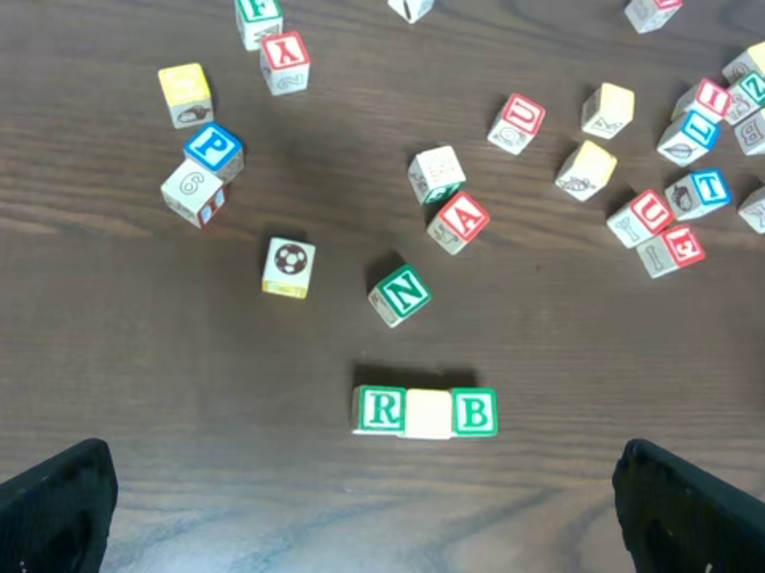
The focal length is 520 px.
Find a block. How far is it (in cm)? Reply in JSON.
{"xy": [182, 80], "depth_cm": 36.1}
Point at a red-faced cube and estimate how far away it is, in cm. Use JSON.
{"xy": [461, 220], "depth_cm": 37.0}
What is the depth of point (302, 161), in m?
0.395
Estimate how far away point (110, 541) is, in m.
0.304
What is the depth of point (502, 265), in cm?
40.0
